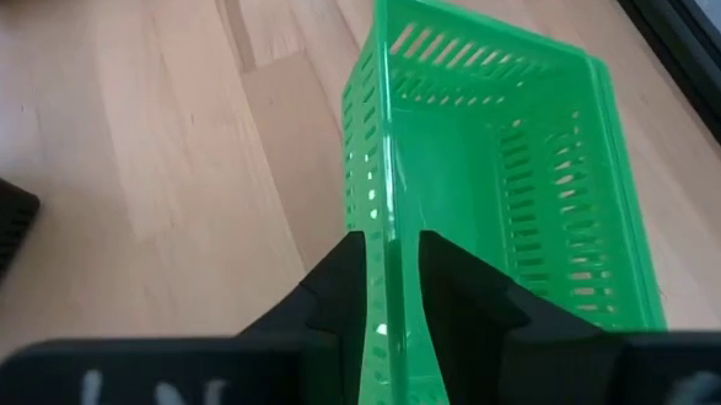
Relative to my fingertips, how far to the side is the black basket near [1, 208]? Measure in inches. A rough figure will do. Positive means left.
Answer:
9
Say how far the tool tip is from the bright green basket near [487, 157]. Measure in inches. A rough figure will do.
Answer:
4
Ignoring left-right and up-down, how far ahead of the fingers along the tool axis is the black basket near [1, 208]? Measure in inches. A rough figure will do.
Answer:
5
